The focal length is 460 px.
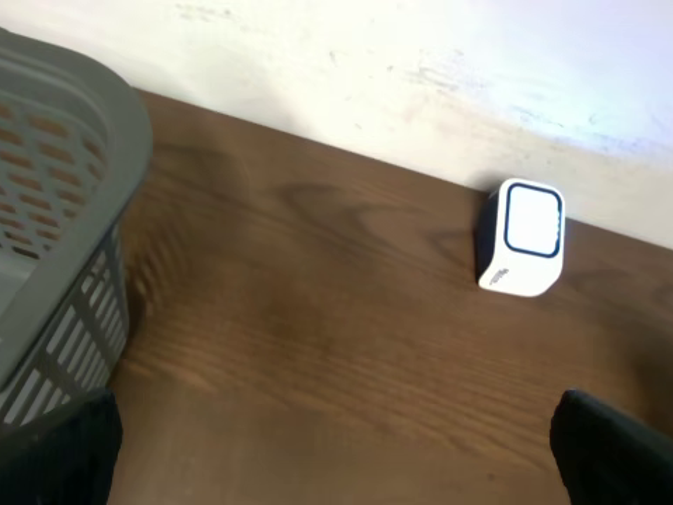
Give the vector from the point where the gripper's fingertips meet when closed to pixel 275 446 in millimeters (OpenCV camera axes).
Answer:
(-57, 151, 337)

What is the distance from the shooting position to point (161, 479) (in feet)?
1.311

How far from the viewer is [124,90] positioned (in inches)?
10.70

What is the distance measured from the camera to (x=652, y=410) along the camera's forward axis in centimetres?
53.9

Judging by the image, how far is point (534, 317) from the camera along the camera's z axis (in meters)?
0.567

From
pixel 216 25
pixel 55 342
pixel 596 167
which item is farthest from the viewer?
pixel 596 167

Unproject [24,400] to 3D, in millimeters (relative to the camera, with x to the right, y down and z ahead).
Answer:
(-184, 87, 264)

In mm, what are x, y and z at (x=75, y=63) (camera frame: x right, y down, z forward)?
(-157, -113, 270)

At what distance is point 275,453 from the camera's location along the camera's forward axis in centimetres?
43.0

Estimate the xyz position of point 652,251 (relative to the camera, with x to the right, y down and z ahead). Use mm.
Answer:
(463, -1, 666)

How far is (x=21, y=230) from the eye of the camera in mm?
416

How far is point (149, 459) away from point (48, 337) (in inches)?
7.88

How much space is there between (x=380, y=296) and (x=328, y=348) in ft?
0.297

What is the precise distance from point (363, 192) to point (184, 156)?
0.234 m

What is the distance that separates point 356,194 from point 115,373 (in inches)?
13.77

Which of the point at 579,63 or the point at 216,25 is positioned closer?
the point at 579,63

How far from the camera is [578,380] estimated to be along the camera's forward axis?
0.536 metres

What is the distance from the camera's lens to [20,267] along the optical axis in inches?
18.03

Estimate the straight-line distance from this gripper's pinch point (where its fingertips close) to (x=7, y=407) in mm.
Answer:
196

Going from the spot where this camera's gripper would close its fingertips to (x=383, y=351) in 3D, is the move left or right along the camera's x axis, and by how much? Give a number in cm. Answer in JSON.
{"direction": "right", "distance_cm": 5.3}

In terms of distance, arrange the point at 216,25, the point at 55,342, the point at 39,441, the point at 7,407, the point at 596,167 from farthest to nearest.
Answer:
the point at 596,167 > the point at 216,25 > the point at 55,342 > the point at 7,407 > the point at 39,441

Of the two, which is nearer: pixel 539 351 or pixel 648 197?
pixel 539 351

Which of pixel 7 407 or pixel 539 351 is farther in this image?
pixel 539 351

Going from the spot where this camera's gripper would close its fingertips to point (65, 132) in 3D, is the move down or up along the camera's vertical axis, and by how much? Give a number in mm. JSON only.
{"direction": "up", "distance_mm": 118}

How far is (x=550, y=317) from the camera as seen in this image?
1.877 ft

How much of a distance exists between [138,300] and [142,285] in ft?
0.059

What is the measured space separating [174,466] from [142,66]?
1.576 feet
